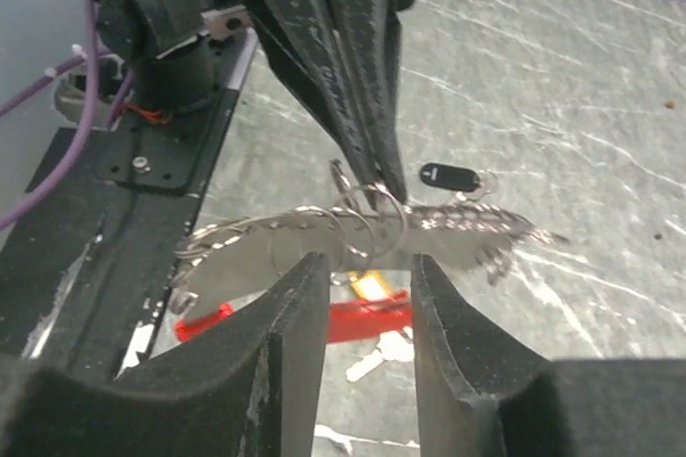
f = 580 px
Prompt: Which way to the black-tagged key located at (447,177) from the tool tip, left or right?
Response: right

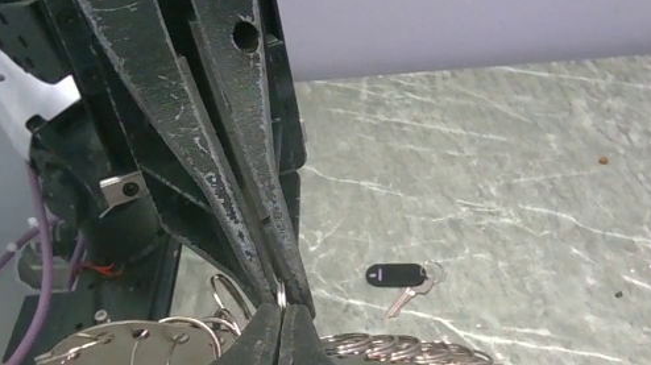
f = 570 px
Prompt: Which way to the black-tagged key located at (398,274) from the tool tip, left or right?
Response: right

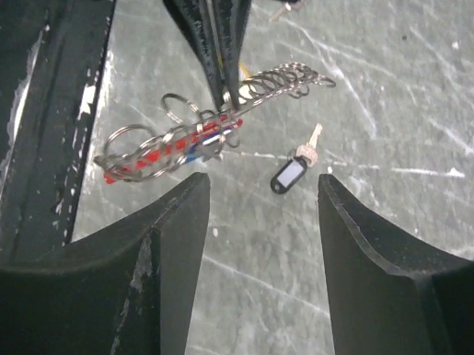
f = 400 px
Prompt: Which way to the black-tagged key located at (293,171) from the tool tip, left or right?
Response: right

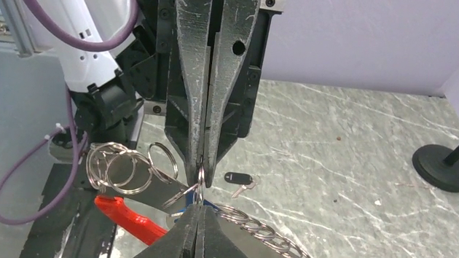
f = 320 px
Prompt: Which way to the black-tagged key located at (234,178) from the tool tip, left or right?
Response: right

